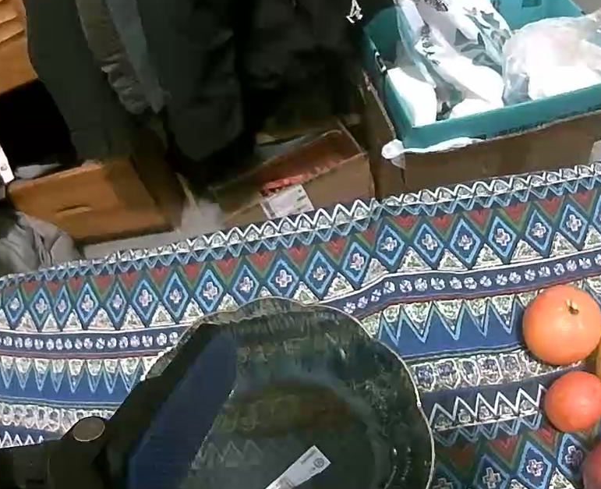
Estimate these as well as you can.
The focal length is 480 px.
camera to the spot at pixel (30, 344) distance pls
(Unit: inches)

18.3 inches

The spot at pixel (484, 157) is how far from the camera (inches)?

23.0 inches

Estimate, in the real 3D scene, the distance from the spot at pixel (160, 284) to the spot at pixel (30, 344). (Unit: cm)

18.2 centimetres

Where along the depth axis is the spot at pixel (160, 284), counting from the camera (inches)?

18.3 inches

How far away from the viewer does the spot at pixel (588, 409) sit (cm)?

27.7 centimetres

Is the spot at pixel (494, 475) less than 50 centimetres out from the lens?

yep

